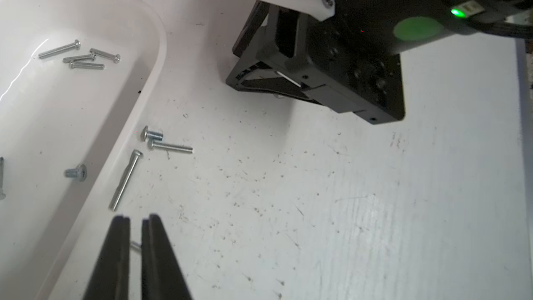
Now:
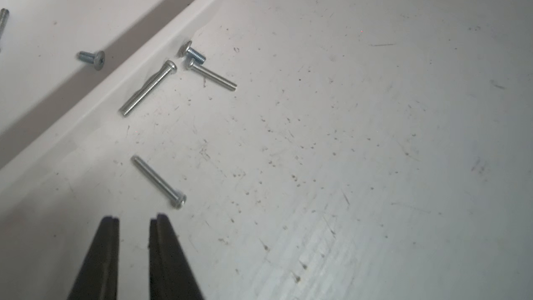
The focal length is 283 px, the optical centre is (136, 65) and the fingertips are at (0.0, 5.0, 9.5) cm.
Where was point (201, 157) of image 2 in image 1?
[181, 222]
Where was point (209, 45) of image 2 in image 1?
[163, 120]
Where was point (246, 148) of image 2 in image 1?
[213, 199]
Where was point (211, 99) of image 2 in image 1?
[176, 167]
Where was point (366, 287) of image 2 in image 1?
[334, 281]
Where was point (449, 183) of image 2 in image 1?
[376, 165]
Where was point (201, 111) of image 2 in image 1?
[171, 181]
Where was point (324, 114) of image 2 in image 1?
[266, 144]
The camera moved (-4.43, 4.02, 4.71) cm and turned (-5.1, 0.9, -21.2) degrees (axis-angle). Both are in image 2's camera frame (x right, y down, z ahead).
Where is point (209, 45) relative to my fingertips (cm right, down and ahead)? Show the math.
Match in image 1: (163, 120)
Lens distortion: small
Corrected for the turn = (163, 120) rotated by (5.1, -0.9, 21.2) degrees = (141, 100)
Parallax in x = 141 - 209 = -68 px
Pixels from centre = 141 - 136 = 5 px
Depth = (focal length * move right - pixels from centre * move ahead) / parallax = (283 * (-4.43) - 5 * 4.71) / (-68) = (-1253.69 - 23.55) / (-68) = -1277.24 / (-68) = 18.8 cm
Right of the camera = (x - centre x) * depth / focal length = (209 - 136) * 18.8 / 283 = 4.8 cm
Down from the camera = (y - centre y) * depth / focal length = (45 - 65) * 18.8 / 283 = -1.3 cm
Offset = (right, down, depth) - fingertips = (4.8, -1.3, 18.8) - (0.0, 5.0, 9.5) = (4.8, -6.3, 9.3) cm
Would closing now pinch that exact spot? no
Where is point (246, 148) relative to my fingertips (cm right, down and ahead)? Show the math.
Match in image 1: (213, 199)
Lens distortion: small
Corrected for the turn = (213, 199) rotated by (5.1, -0.9, 21.2) degrees = (159, 186)
Parallax in x = 159 - 246 = -87 px
Pixels from centre = 159 - 136 = 23 px
Depth = (focal length * move right - pixels from centre * move ahead) / parallax = (283 * (-4.43) - 23 * 4.71) / (-87) = (-1253.69 - 108.33) / (-87) = -1362.02 / (-87) = 15.7 cm
Right of the camera: about 6.1 cm
Down from the camera: about 4.3 cm
Offset = (right, down, depth) - fingertips = (6.1, 4.3, 15.7) - (0.0, 5.0, 9.5) = (6.1, -0.7, 6.2) cm
Would closing now pinch that exact spot? no
